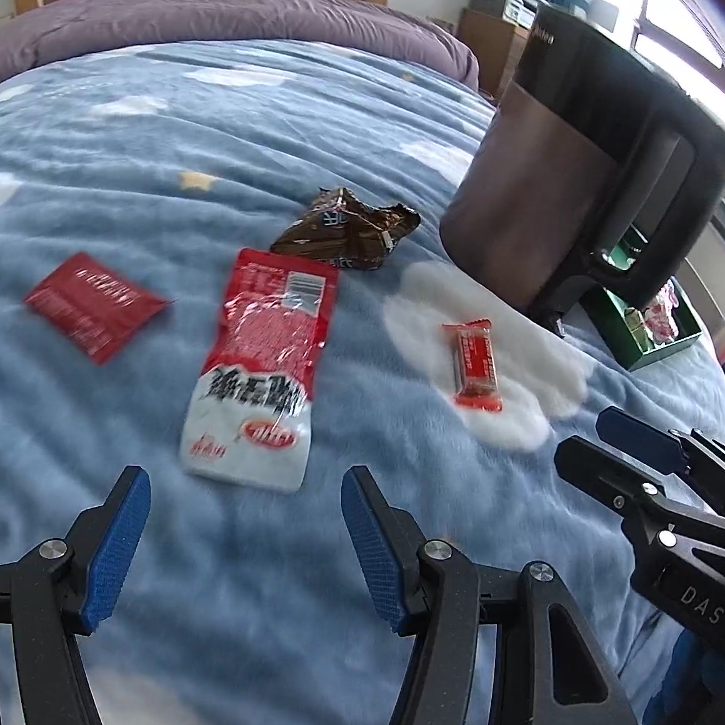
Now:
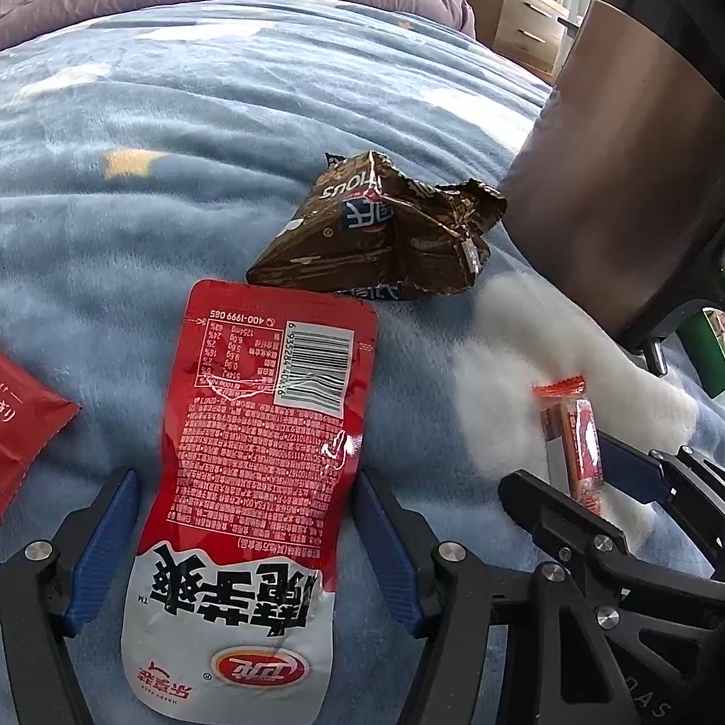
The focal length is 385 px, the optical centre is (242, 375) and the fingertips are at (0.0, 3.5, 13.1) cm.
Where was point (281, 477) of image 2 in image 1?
[283, 337]
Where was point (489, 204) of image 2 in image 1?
[410, 218]
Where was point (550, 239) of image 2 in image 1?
[472, 244]
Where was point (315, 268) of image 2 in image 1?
[306, 248]
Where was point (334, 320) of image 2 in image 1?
[315, 272]
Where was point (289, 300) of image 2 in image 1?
[291, 261]
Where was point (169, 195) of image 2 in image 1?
[223, 204]
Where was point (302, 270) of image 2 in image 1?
[300, 248]
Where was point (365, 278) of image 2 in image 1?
[333, 253]
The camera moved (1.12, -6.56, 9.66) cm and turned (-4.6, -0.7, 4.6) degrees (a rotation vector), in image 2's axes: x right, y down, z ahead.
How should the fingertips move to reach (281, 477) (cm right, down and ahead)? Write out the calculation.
In image 1: (283, 337)
Lens distortion: small
Without the rotation = (283, 337) rotated by (4.6, 0.7, -4.6) degrees = (284, 302)
Shift in y = 302 - 477 = -175 px
Pixels from centre = 302 - 375 = -73 px
Depth = (focal length × move down - pixels from centre × move ahead) / shift = (385 × (-6.56) - (-73) × 9.66) / (-175) = (-2525.6 - (-705.18)) / (-175) = -1820.42 / (-175) = 10.4 cm
Right of the camera = (x - centre x) × depth / focal length = (281 - 242) × 10.4 / 385 = 1.1 cm
Down from the camera = (y - centre y) × depth / focal length = (477 - 375) × 10.4 / 385 = 2.8 cm
Offset = (right, down, depth) - fingertips = (1.1, 2.8, 10.4) - (0.0, 3.5, 13.1) = (1.1, -0.7, -2.7) cm
Between the fingers? maybe
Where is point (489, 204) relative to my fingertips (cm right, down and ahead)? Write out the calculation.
In image 1: (410, 218)
Lens distortion: too large to triangulate
Estimated depth ≈ 11.1 cm
Right of the camera ≈ 9.2 cm
Down from the camera ≈ -6.4 cm
Offset = (right, down, depth) - fingertips = (9.2, -6.4, 11.1) - (0.0, 3.5, 13.1) = (9.2, -9.9, -2.0) cm
Between the fingers? no
